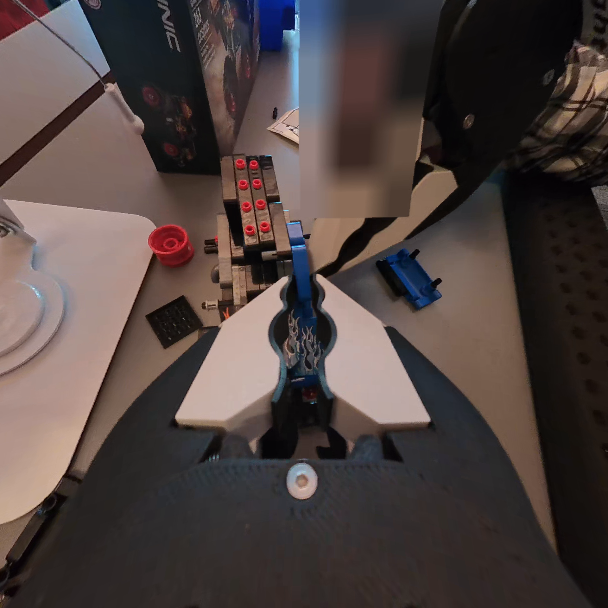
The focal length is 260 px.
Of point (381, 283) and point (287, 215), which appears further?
point (381, 283)

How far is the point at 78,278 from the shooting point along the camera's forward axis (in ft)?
0.676

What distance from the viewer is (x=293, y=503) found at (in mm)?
46

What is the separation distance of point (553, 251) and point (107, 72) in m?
0.564

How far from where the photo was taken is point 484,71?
0.355 feet

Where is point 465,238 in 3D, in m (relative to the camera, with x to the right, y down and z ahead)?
(0.169, -0.068, 0.268)

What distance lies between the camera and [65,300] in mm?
197

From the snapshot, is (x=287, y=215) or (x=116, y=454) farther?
(x=287, y=215)

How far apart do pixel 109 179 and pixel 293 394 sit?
28.3 cm

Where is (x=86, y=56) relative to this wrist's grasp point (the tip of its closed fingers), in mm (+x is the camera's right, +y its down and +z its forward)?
(-295, -321, 194)

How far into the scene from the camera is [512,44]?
4.13 inches

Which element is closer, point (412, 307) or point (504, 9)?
point (504, 9)

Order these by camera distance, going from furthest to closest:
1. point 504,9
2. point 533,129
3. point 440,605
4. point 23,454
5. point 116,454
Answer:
point 533,129 > point 23,454 > point 504,9 > point 116,454 > point 440,605

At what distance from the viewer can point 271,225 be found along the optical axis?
14.4cm

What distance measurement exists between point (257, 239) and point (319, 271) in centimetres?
4.4

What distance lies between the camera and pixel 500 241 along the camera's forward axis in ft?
0.891

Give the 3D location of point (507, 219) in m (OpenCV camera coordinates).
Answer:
(0.227, -0.094, 0.284)

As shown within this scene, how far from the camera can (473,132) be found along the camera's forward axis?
12.5 cm

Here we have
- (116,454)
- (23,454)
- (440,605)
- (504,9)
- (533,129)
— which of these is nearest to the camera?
(440,605)

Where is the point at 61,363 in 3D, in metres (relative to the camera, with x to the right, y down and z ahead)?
(-0.169, 0.042, 0.178)

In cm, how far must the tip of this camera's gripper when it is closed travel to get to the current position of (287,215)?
4.5

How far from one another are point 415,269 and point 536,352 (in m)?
0.118

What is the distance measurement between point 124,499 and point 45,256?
253mm

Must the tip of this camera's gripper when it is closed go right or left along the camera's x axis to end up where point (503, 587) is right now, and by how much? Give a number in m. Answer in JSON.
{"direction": "right", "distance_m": 0.029}

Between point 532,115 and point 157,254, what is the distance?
254 millimetres

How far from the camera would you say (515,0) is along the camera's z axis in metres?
0.096

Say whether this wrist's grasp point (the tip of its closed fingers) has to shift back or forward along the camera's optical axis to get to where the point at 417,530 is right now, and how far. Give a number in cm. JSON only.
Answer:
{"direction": "back", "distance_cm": 10.9}
